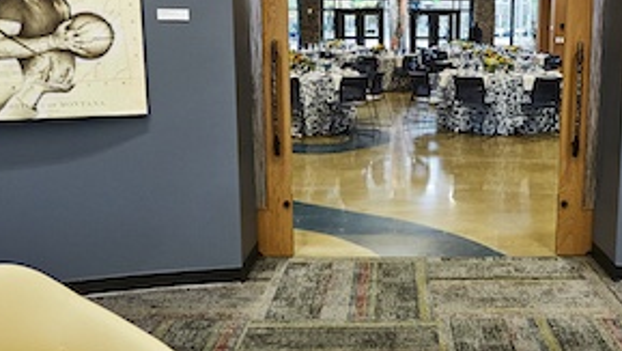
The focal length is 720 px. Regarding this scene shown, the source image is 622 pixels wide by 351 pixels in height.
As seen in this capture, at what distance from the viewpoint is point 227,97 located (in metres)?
4.05

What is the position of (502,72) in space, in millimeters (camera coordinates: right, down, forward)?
(2494, -1338, 8968)

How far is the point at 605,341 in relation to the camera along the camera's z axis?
3186 mm

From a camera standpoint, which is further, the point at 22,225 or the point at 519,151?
the point at 519,151

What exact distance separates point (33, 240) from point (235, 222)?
40.8 inches

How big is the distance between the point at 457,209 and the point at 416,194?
0.59m

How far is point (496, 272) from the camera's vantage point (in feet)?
13.7

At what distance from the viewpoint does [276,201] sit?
15.1ft

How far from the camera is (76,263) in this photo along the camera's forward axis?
4.08 meters

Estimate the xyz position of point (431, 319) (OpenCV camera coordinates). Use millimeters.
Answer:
(614, 720, 3538)

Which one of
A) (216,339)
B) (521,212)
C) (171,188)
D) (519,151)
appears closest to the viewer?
(216,339)

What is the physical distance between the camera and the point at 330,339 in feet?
11.1

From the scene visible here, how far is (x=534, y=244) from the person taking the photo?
470 centimetres

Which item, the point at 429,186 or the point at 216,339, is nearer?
the point at 216,339

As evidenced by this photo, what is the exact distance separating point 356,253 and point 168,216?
4.08 feet

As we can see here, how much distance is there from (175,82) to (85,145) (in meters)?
0.57

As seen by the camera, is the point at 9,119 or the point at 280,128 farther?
the point at 280,128

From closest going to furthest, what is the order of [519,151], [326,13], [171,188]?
1. [171,188]
2. [519,151]
3. [326,13]

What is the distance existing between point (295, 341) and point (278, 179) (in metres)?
1.41

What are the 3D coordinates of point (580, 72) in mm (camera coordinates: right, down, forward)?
(1670, -640, 4227)

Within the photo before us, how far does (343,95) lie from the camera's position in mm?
8917

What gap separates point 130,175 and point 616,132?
2726 millimetres

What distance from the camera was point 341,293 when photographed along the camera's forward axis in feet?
13.0
